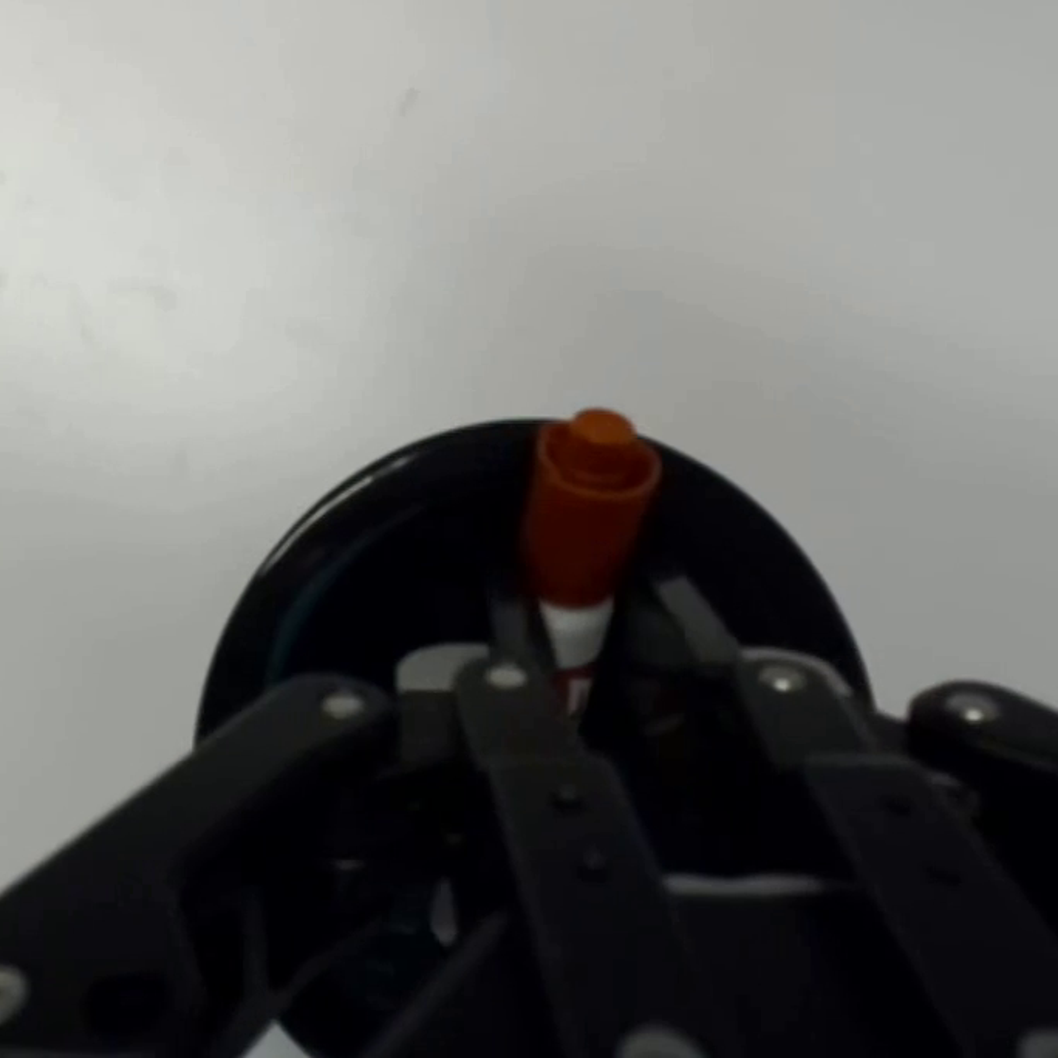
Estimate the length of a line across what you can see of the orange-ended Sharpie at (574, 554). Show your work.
Real size ≈ 1.5 cm
Endpoints: (519, 535), (623, 572)
Size in pixels = √((623 − 519)² + (572 − 535)²) = 110 px
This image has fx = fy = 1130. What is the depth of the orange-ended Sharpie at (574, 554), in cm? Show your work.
Distance from the camera = focal length × real size / size in pixels = 1130 × 1.5 / 110 = 15.4 cm
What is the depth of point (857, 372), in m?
0.281
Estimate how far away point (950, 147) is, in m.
0.294
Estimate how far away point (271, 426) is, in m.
0.262
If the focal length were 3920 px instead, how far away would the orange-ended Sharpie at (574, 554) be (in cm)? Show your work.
Distance from the camera = focal length × real size / size in pixels = 3920 × 1.5 / 110 = 53.5 cm
